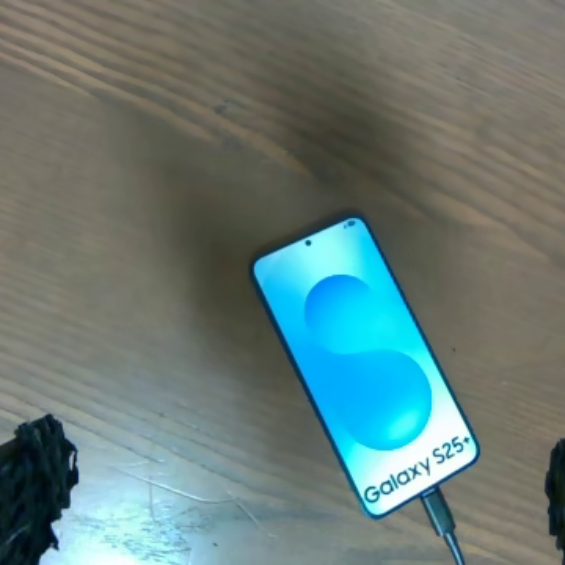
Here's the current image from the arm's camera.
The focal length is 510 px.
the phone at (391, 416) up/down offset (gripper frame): 0.118 meters down
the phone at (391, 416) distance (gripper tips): 0.196 meters
